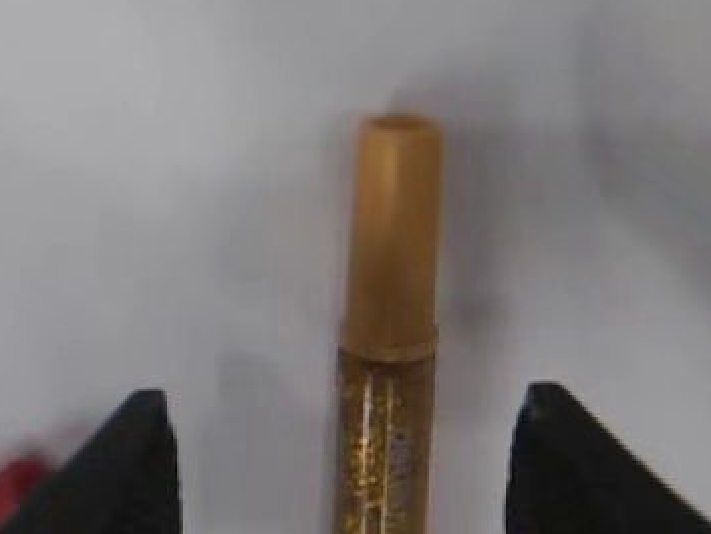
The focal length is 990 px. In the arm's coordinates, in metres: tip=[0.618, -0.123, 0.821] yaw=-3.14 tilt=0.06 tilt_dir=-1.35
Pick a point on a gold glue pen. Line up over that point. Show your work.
Gold glue pen: at (383, 448)
Spot straight below the gripper: (336, 350)
Error right in the picture: about 0.006 m
Error up in the picture: about -0.013 m
Picture right, in the arm's axes = (cos(yaw), sin(yaw)) = (cos(-3.14), sin(-3.14)) = (-1.000, -0.002)
Picture up, in the arm's axes = (-sin(yaw), cos(yaw)) = (0.002, -1.000)
Move = error right * picture right + error up * picture up = 0.006 * (-1.000, -0.002) + (-0.013) * (0.002, -1.000) = (-0.006, 0.013) m
Target = tip + move = (0.618, -0.123) + (-0.006, 0.013) = (0.612, -0.110) m
Length of the move = sqrt((-0.006)^2 + 0.013^2) = 0.014 m
Lined up already (within 0.02 m)? 0.014 < 0.02, so yes
